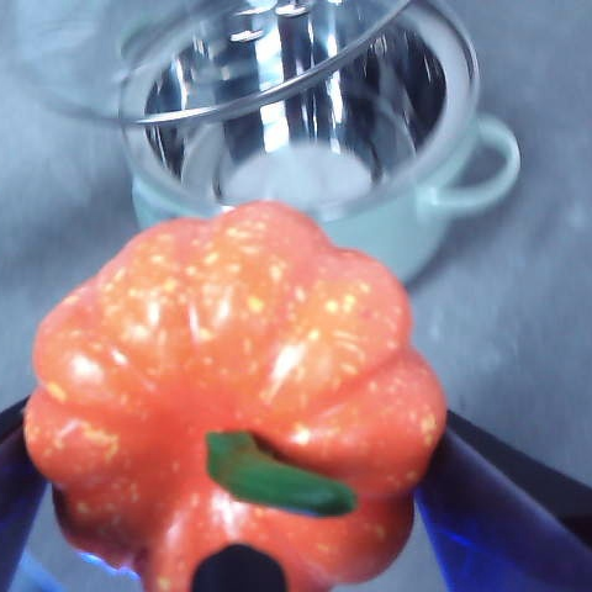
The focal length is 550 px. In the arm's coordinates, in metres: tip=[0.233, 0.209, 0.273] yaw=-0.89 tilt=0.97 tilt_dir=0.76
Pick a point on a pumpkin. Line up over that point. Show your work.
Pumpkin: at (238, 400)
Going straight down, the gripper lands at: (228, 401)
Offset right in the picture ≈ 0.007 m
Offset up in the picture ≈ -0.020 m
Picture right, in the arm's axes = (cos(yaw), sin(yaw)) = (cos(-0.89), sin(-0.89)) = (0.629, -0.777)
Picture up, in the arm's axes = (-sin(yaw), cos(yaw)) = (0.777, 0.629)
Move = offset right × picture right + offset up × picture up = 0.007 × (0.629, -0.777) + (-0.020) × (0.777, 0.629) = (-0.011, -0.018) m
Goal = tip + move = (0.233, 0.209) + (-0.011, -0.018) = (0.222, 0.191) m
Distance to move = √((-0.011)² + (-0.018)²) = 0.021 m
Lined up before the move (within 0.02 m)? 0.021 ≥ 0.02, so no
